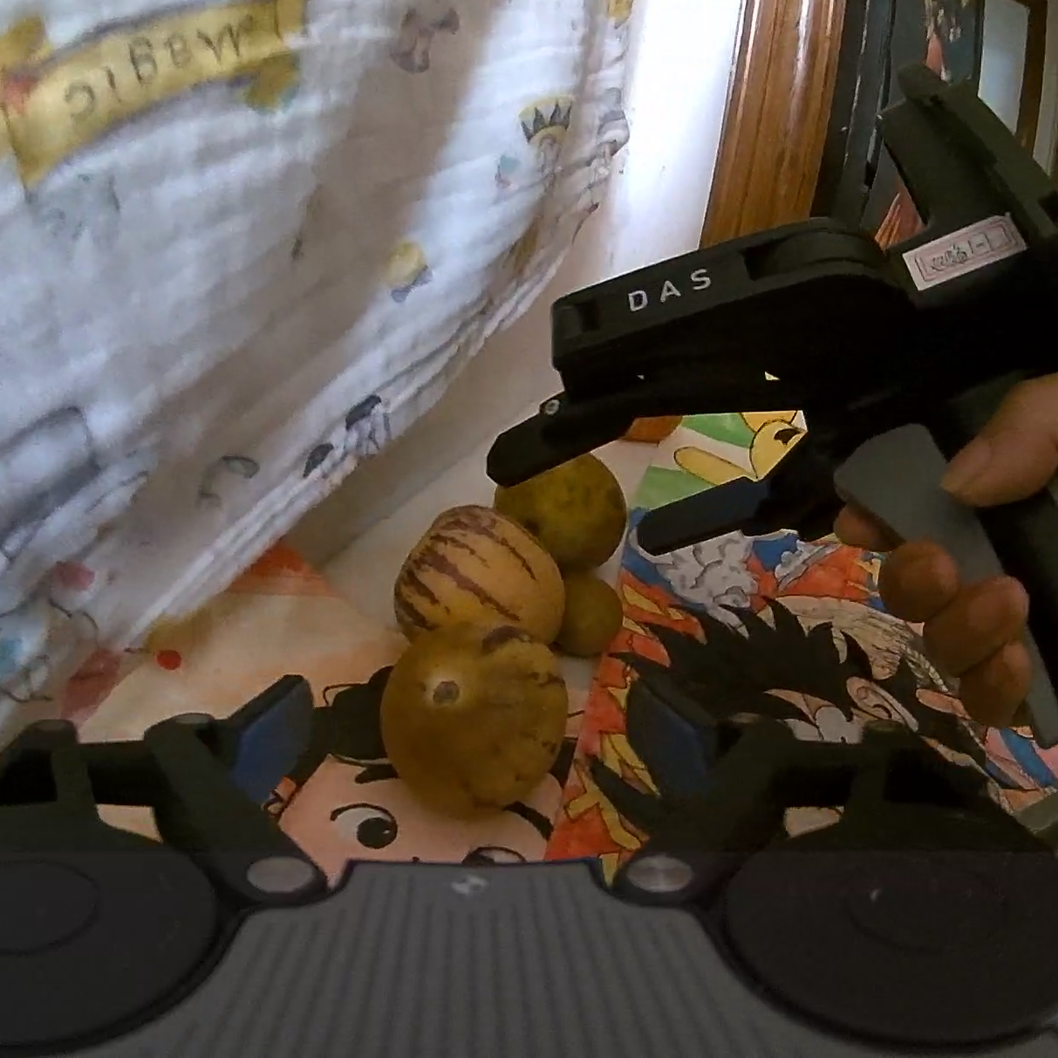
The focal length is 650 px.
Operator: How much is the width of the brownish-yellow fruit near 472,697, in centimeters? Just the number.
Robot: 4.5
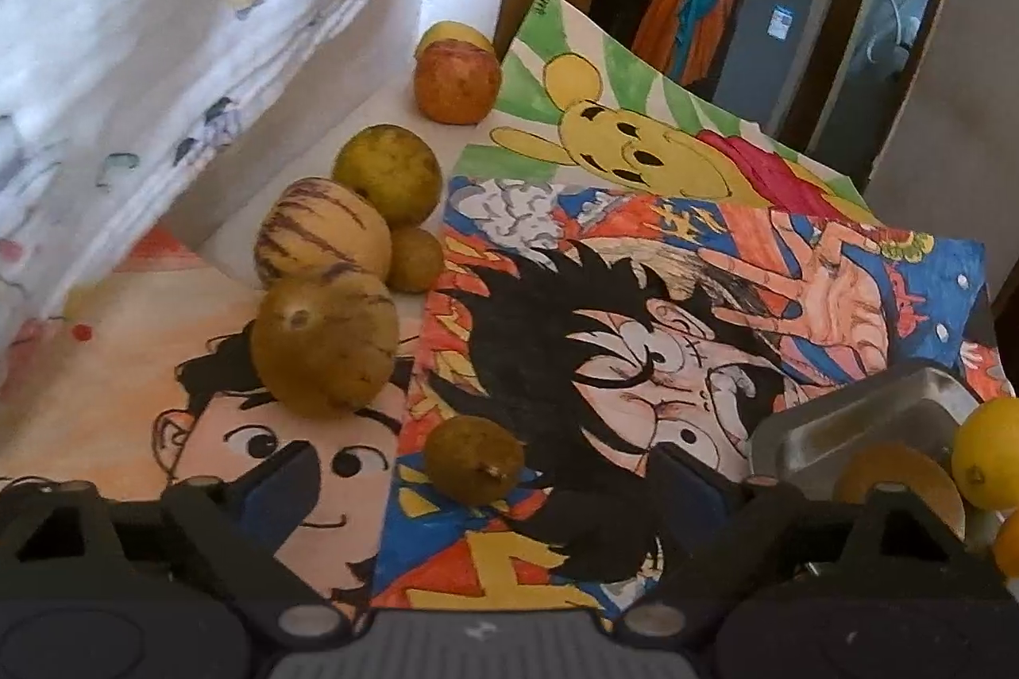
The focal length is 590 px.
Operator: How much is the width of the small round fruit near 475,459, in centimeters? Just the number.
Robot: 2.9
